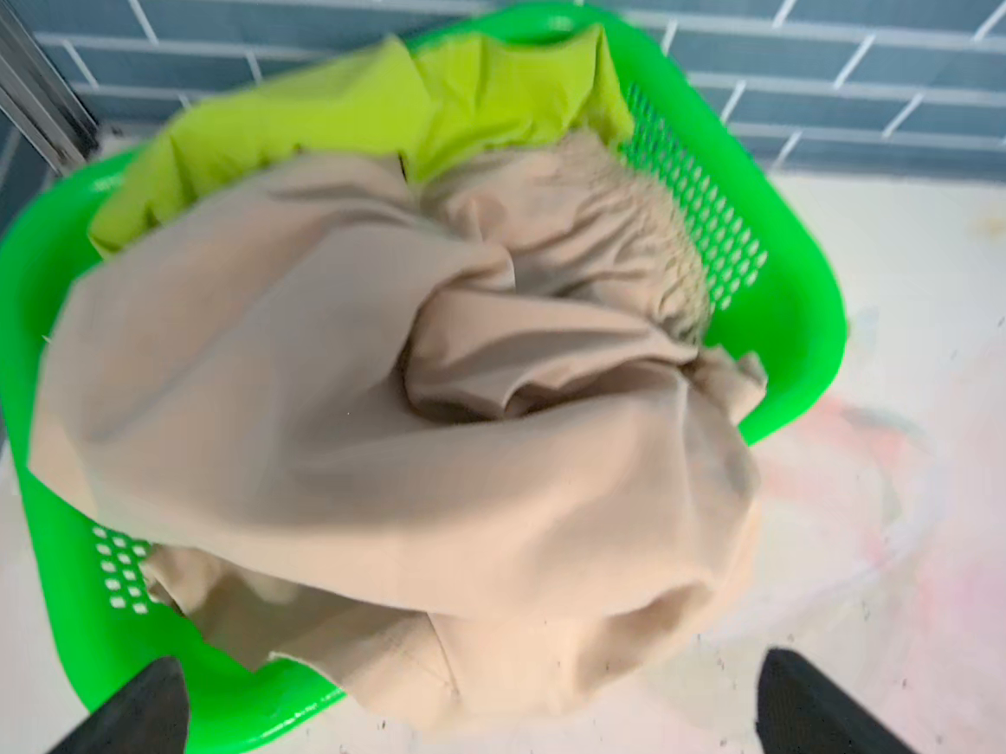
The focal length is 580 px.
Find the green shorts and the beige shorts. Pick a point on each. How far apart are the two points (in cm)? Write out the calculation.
Green shorts: pixel (380, 106), depth: about 31.3 cm
Beige shorts: pixel (380, 448), depth: about 21.7 cm
Gap across the image: about 15.5 cm
Depth gap = 31.3 - 21.7 = 9.6 cm
Straight-line distance = sqrt(gap across the image^2 + depth gap^2) = sqrt(15.5^2 + 9.6^2) = 18.2 cm
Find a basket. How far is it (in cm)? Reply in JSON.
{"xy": [804, 331], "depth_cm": 28.7}
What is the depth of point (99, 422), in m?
0.21
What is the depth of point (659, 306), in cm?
30.4
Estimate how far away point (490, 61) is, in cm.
33.7
